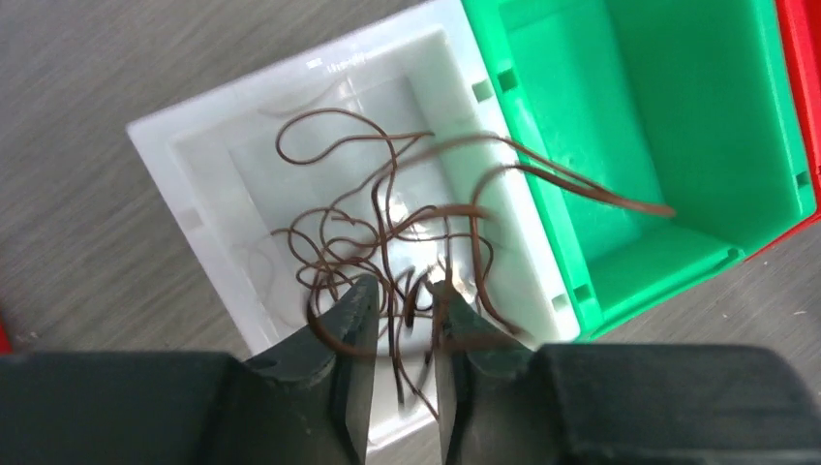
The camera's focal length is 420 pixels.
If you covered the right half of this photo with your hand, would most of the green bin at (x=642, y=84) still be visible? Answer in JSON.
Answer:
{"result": "no"}
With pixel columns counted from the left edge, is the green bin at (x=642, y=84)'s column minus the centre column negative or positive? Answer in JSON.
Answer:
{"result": "positive"}
